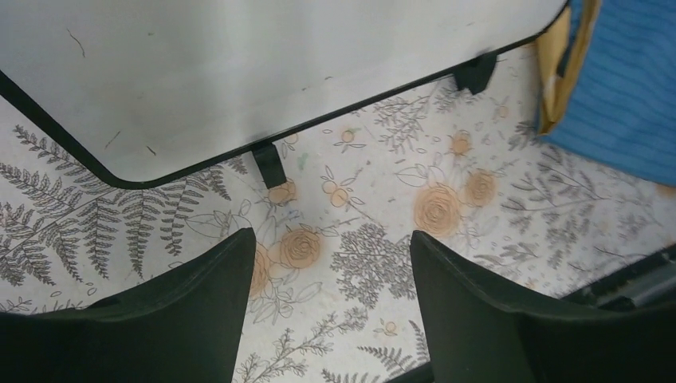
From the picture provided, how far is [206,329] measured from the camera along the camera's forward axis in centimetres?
9.0

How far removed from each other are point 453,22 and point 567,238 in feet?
0.72

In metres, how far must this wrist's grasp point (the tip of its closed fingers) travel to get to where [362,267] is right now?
0.10

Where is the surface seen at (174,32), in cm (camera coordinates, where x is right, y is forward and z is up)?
(-5.9, 12.1, 5.8)

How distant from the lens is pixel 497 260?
275 mm

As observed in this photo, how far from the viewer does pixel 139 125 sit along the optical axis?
146 mm

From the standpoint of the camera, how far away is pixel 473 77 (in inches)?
9.20

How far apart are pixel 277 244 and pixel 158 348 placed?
15.7cm

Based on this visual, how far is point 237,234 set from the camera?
5.33 inches

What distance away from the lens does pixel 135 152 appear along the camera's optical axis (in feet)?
0.52

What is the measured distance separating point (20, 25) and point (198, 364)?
110 mm

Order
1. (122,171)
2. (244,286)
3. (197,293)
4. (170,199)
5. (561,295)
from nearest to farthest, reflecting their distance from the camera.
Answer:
1. (197,293)
2. (244,286)
3. (122,171)
4. (170,199)
5. (561,295)

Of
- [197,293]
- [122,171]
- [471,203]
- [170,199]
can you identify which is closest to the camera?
[197,293]

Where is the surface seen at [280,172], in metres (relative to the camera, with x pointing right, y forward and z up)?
(-0.034, 0.197, 0.013)

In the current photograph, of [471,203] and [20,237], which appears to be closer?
[20,237]

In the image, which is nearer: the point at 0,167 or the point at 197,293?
the point at 197,293

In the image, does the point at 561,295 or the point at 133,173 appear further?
the point at 561,295

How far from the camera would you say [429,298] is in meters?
0.12

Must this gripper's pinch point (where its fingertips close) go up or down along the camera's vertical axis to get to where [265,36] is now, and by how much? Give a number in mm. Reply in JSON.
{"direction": "up", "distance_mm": 84}

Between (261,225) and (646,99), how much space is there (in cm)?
34.0

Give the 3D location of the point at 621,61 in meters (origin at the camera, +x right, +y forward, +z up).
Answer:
(0.226, 0.272, 0.107)

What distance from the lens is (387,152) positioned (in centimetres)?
24.3

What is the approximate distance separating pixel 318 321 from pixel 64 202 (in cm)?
16.7

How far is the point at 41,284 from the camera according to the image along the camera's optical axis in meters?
0.18

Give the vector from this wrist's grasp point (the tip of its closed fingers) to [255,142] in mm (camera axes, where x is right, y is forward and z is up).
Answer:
(-45, 42, 48)

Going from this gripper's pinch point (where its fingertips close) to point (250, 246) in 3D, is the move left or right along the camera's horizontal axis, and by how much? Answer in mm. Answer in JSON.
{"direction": "left", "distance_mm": 33}

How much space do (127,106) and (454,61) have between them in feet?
0.61
